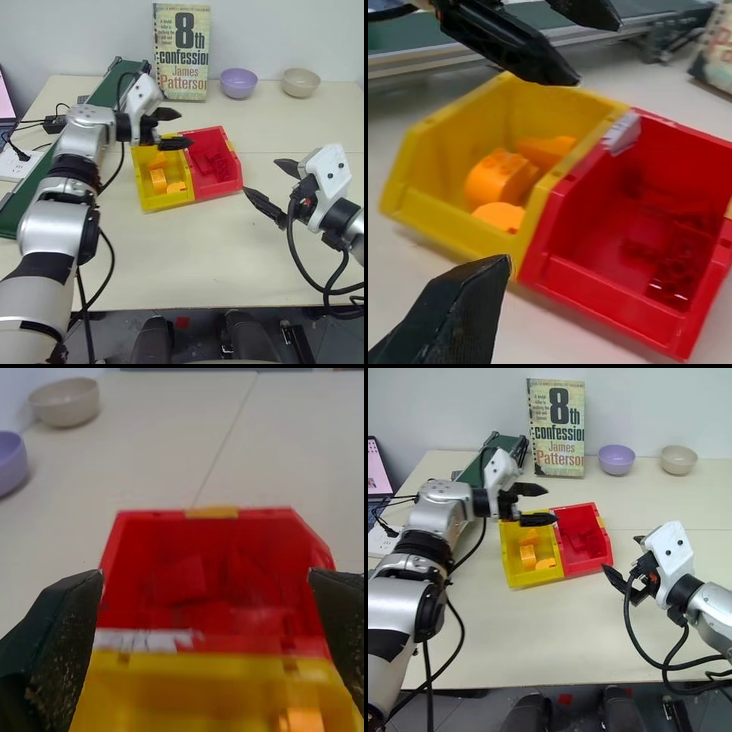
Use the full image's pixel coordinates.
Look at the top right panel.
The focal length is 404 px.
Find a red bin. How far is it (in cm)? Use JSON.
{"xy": [611, 288], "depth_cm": 23.7}
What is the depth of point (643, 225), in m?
0.338
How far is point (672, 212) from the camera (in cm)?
34.7
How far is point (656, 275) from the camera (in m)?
0.293
